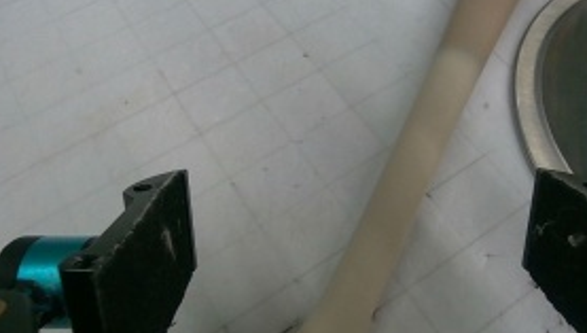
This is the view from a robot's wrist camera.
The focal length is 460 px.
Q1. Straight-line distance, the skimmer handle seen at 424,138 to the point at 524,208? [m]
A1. approximately 0.037 m

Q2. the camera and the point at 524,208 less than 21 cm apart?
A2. yes

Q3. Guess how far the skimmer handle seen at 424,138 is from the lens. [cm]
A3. approximately 13.3 cm

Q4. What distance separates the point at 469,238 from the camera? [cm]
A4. approximately 13.1 cm

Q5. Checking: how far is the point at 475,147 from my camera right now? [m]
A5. approximately 0.145 m

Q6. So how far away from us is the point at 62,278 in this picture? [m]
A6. approximately 0.062 m

